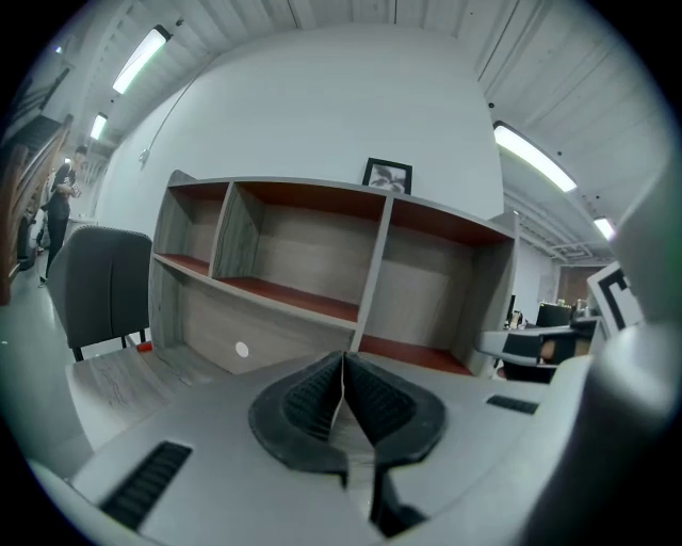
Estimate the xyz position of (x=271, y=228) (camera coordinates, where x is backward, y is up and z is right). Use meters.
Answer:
(-0.393, 0.117, -0.180)

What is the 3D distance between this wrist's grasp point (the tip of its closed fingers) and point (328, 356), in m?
0.020

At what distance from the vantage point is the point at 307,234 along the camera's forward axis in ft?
1.248

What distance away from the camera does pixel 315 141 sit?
374mm

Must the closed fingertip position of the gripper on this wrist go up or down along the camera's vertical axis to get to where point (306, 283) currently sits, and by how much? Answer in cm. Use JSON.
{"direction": "up", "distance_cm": 3.0}

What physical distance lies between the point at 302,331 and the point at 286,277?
140mm

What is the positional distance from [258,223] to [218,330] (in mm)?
353

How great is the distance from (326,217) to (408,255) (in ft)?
0.700

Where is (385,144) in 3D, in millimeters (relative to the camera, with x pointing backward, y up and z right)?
(-352, 345, 121)

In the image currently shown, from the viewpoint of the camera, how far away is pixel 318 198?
0.302 metres

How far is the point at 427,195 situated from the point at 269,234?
0.412 metres

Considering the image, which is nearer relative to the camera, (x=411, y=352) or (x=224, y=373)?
(x=411, y=352)

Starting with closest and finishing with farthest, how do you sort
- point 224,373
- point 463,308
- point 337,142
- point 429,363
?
1. point 429,363
2. point 463,308
3. point 337,142
4. point 224,373

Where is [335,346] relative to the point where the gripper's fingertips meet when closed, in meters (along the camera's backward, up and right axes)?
(-0.264, -0.125, -0.020)

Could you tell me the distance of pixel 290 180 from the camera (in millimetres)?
249

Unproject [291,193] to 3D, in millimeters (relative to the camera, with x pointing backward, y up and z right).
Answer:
(-299, 163, -99)

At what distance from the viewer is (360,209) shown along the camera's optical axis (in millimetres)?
310

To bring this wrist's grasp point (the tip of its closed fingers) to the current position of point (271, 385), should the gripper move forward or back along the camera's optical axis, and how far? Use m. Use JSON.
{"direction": "back", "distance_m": 0.051}

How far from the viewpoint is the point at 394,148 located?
349 millimetres

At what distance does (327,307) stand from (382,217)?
18.2 cm

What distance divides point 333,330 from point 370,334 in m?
0.090

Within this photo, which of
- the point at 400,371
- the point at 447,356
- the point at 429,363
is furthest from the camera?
the point at 447,356

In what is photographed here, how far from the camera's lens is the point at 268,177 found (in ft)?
0.837

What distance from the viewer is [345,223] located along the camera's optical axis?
36.8 centimetres

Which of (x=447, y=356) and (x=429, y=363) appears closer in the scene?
(x=429, y=363)

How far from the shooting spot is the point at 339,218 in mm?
370

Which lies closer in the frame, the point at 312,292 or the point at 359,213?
the point at 359,213
